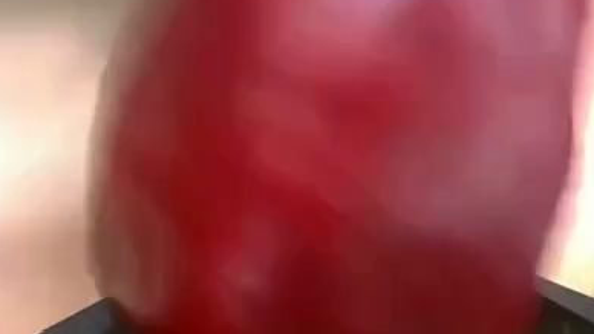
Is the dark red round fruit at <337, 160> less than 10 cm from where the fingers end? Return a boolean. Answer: true
